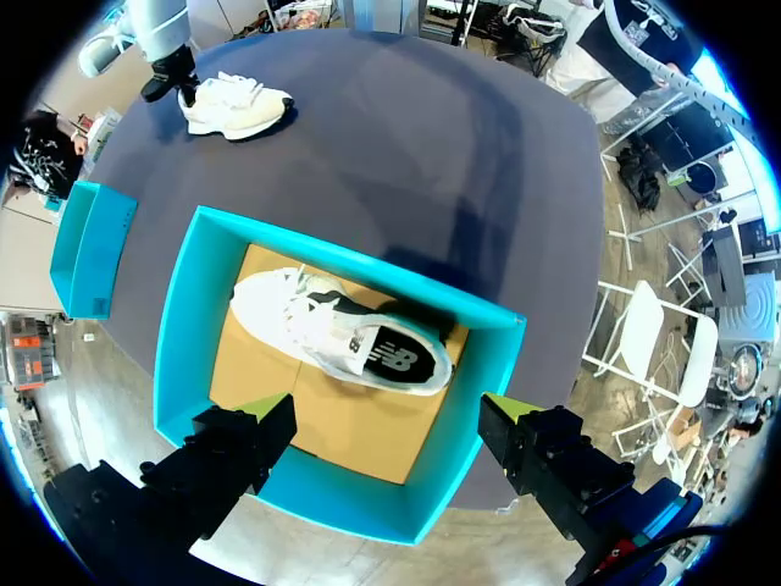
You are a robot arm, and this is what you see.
depth of the shoe @ (299,311): 27.1 cm
grip width for the shoe @ (299,311): 8.0 cm
depth of the black insole @ (399,359): 30.5 cm
est. distance the shoe @ (299,311) to the black insole @ (399,359): 13.0 cm
